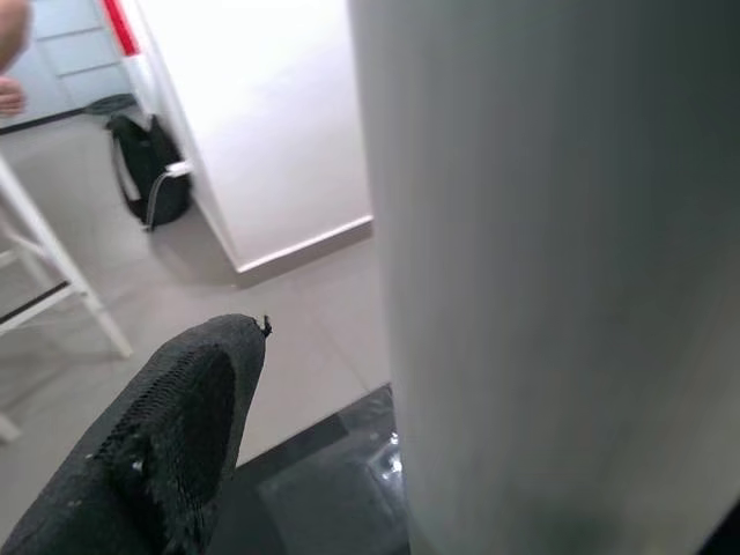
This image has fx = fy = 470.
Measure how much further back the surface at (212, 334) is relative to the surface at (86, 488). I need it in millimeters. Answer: 25mm
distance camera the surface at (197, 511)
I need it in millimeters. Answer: 64mm
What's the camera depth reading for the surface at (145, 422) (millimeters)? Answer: 65mm
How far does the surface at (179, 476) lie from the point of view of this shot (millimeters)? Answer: 65mm
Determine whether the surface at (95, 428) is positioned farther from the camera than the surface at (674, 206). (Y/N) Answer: Y
